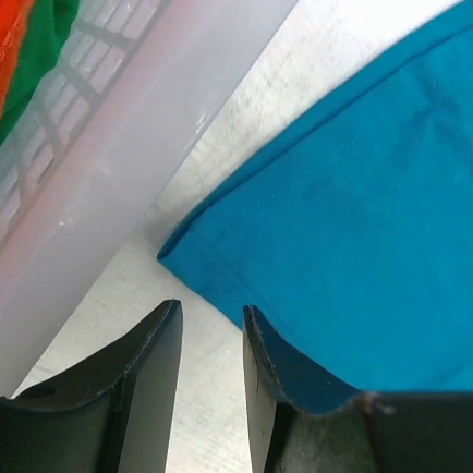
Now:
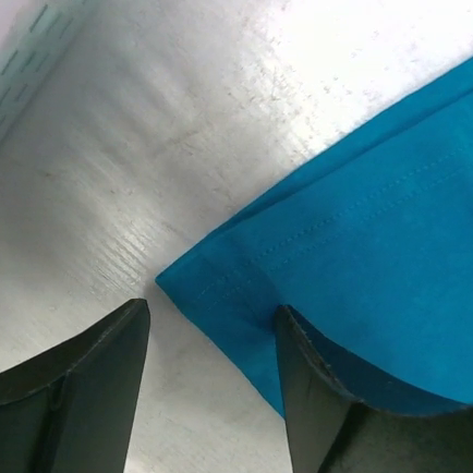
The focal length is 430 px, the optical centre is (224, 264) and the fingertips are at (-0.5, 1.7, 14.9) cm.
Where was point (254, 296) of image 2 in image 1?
[231, 256]
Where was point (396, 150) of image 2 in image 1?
[326, 133]
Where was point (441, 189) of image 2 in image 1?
[358, 159]
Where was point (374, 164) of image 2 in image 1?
[311, 145]
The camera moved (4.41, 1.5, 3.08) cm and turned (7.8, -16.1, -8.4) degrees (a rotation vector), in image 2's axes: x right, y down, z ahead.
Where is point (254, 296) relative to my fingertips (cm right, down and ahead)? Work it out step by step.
In image 1: (231, 256)
Lens distortion: small
Without the rotation = (231, 256) rotated by (-7.8, 16.1, 8.4) degrees = (353, 326)
Shift in x = 353 − 254 = 99 px
Pixels from centre = 353 − 224 = 129 px
Depth = (focal length × move right − pixels from centre × move ahead) / shift = (430 × 4.41 − 129 × 3.08) / 99 = (1896.3 − 397.32) / 99 = 1498.98 / 99 = 15.1 cm
Right of the camera = (x − centre x) × depth / focal length = (254 − 224) × 15.1 / 430 = 1.1 cm
Down from the camera = (y − centre y) × depth / focal length = (296 − 264) × 15.1 / 430 = 1.1 cm
Offset = (right, down, depth) − fingertips = (1.1, 1.1, 15.1) − (-0.5, 1.7, 14.9) = (1.6, -0.6, 0.2) cm
If I closed now, would that point be between the fingertips? maybe
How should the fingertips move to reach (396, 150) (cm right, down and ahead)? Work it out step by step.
In image 1: (326, 133)
Lens distortion: small
Without the rotation = (326, 133) rotated by (-7.8, 16.1, 8.4) degrees = (477, 210)
Shift in x = 477 − 396 = 81 px
Pixels from centre = 477 − 224 = 253 px
Depth = (focal length × move right − pixels from centre × move ahead) / shift = (430 × 4.41 − 253 × 3.08) / 81 = (1896.3 − 779.24) / 81 = 1117.06 / 81 = 13.8 cm
Right of the camera = (x − centre x) × depth / focal length = (396 − 224) × 13.8 / 430 = 5.5 cm
Down from the camera = (y − centre y) × depth / focal length = (150 − 264) × 13.8 / 430 = -3.7 cm
Offset = (right, down, depth) − fingertips = (5.5, -3.7, 13.8) − (-0.5, 1.7, 14.9) = (6.0, -5.4, -1.1) cm
If I closed now, would that point be between the fingertips? no
